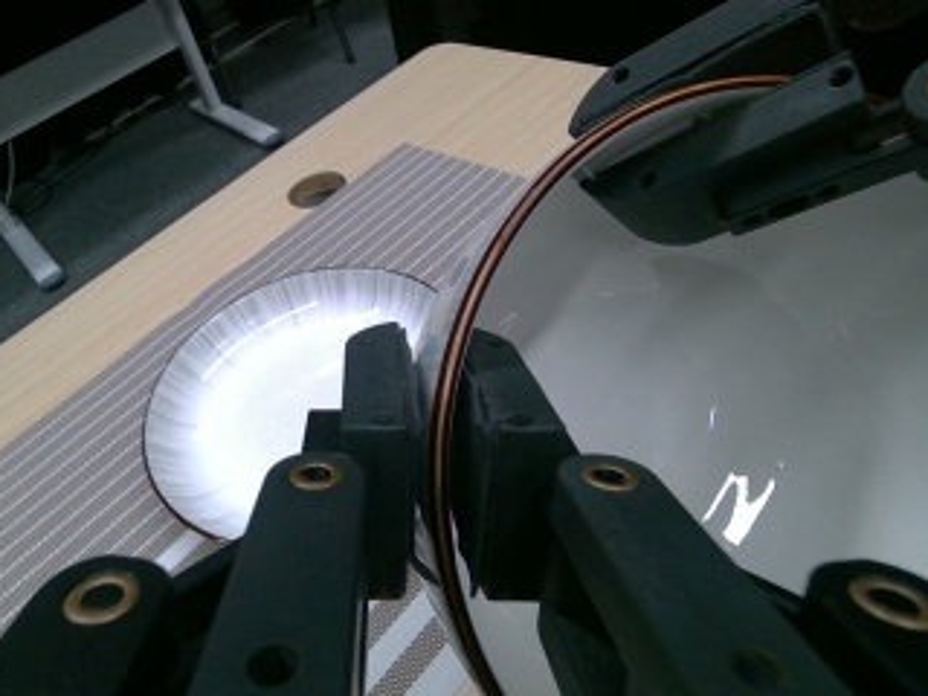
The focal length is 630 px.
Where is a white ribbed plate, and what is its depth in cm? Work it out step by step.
Pixel: (253, 369)
Edges: (163, 493), (362, 271)
Size in the image = √((362 − 163)² + (493 − 271)²) = 298 px
Physical size ≈ 17.1 cm
Depth = focal length × physical size / size in the image = 630 × 17.1 / 298 = 36.2 cm
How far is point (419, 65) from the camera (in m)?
0.625
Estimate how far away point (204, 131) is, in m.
2.088
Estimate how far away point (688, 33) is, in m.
0.103
